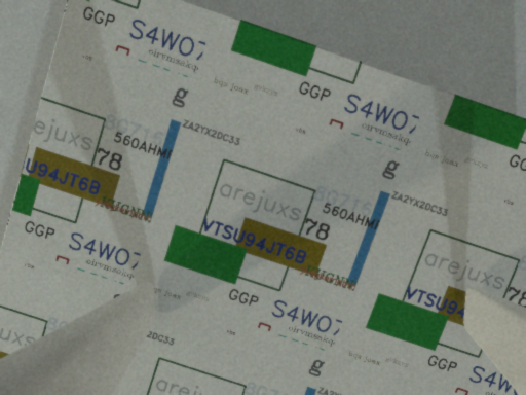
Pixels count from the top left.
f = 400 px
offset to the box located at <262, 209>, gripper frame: 2 centimetres left, then 3 centimetres up, then 0 centimetres forward
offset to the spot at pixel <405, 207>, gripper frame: 3 centimetres right, then 3 centimetres up, then 1 centimetre forward
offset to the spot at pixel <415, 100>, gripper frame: 3 centimetres right, then 7 centimetres up, then 1 centimetre forward
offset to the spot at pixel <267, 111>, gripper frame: 1 centimetre left, then 6 centimetres up, then 1 centimetre forward
